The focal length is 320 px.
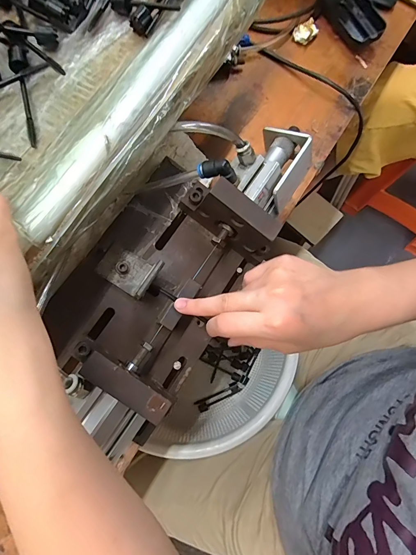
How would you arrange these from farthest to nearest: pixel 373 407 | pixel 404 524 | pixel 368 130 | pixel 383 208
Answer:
pixel 383 208 > pixel 368 130 > pixel 373 407 > pixel 404 524

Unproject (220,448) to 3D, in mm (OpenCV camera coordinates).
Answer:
(18, 253, 478)

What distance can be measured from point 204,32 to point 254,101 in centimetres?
18.3

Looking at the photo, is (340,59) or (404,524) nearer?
(404,524)

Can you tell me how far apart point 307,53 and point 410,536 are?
0.556m

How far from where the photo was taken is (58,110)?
0.262m

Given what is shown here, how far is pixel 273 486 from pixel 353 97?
529 mm

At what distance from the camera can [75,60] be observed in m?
0.273

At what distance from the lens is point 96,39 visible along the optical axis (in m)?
0.281

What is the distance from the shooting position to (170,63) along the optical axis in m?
0.261

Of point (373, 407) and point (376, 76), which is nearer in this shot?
point (373, 407)

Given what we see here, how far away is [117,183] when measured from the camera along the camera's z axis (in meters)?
0.251

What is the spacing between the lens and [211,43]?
0.281 m

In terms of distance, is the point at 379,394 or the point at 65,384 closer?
the point at 65,384

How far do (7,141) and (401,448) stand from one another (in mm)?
365

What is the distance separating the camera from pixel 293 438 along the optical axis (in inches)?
14.96

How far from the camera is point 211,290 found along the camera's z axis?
0.334 m

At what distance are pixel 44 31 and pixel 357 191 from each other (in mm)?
1072

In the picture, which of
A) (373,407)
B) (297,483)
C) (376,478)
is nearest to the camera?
(376,478)

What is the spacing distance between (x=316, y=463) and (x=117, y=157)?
353mm

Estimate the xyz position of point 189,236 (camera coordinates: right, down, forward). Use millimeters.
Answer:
(-20, -43, 338)

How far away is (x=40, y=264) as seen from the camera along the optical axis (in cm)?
22.5

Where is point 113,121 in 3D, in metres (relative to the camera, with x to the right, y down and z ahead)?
(-0.071, -0.117, 0.242)
